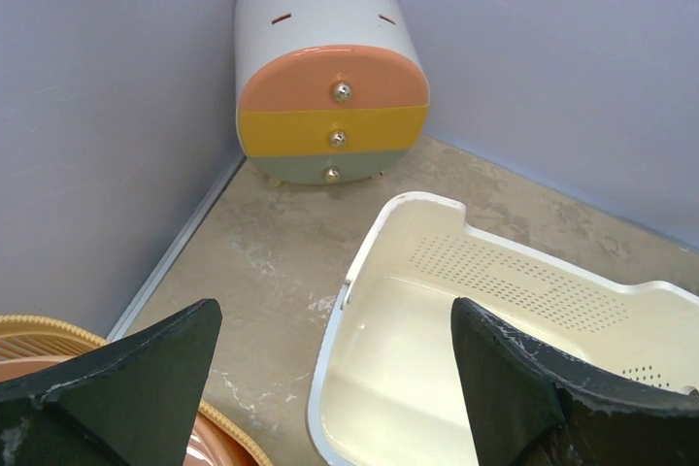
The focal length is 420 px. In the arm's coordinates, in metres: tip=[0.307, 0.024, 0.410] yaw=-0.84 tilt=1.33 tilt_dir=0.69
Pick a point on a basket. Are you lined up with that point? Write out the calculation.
Basket: pixel (645, 330)
Spot straight below the gripper: (311, 389)
Gap right in the image ≈ 0.347 m
Gap up in the image ≈ 0.068 m
Image right, in the arm's axes = (cos(yaw), sin(yaw)) = (cos(-0.84), sin(-0.84)) = (0.667, -0.745)
Image up, in the arm's axes = (-sin(yaw), cos(yaw)) = (0.745, 0.667)
Move = gap right × image right + gap up × image up = 0.347 × (0.667, -0.745) + 0.068 × (0.745, 0.667) = (0.282, -0.213) m
New position = tip + move = (0.307, 0.024) + (0.282, -0.213) = (0.589, -0.189) m
Length of the move = √(0.282² + (-0.213)²) = 0.353 m
Lined up (within 0.02 m)? 0.353 ≥ 0.02, so no
